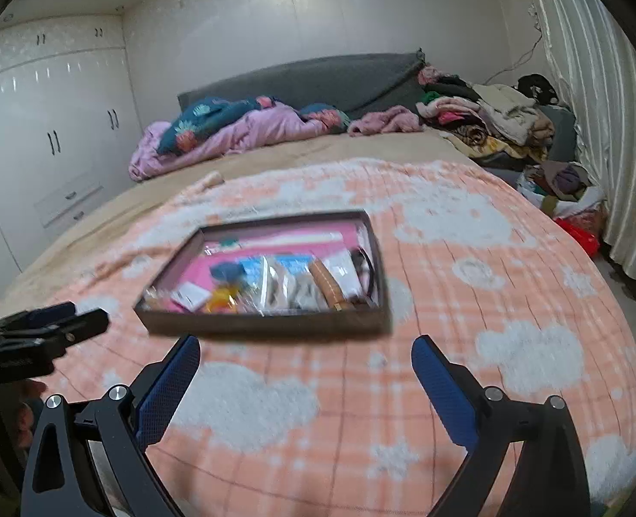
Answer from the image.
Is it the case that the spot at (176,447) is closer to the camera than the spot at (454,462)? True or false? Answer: false
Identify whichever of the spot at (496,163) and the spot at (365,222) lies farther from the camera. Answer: the spot at (496,163)
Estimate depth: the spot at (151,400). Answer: 6.1 centimetres
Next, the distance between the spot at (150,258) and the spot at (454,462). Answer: 56.5 centimetres
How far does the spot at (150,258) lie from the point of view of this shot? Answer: 45.3 centimetres
